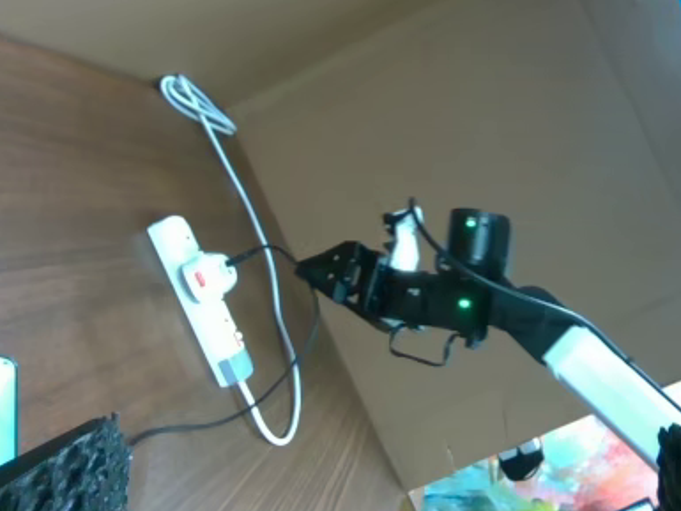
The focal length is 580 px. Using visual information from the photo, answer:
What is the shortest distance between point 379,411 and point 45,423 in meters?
0.722

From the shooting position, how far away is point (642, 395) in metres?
0.491

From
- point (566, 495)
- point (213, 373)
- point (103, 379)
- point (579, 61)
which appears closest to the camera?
point (103, 379)

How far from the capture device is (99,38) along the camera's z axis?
666mm

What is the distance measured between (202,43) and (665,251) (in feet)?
2.623

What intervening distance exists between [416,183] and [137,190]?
1.603 feet

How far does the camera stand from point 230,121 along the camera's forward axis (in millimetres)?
1029

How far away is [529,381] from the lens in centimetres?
98.9

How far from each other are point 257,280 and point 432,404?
16.12 inches

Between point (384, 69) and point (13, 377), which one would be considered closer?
point (13, 377)

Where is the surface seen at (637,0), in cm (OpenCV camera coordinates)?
(48.0, -41.3, 86.9)

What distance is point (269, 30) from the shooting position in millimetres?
832

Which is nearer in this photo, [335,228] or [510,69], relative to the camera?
[510,69]

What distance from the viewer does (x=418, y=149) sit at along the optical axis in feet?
3.258

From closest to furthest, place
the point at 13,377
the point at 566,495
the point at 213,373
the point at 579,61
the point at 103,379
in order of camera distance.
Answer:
the point at 13,377 < the point at 103,379 < the point at 213,373 < the point at 579,61 < the point at 566,495

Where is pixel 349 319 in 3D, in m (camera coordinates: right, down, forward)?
(0.019, 0.118, 1.074)

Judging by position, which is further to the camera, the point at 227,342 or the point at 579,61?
the point at 579,61

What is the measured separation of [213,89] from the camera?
96.3 cm

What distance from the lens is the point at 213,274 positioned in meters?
0.649

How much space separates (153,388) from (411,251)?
11.50 inches

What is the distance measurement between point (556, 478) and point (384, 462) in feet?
5.325

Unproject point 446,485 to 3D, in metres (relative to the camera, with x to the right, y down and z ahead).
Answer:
(0.458, 0.985, 2.423)

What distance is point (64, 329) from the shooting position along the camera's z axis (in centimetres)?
49.4
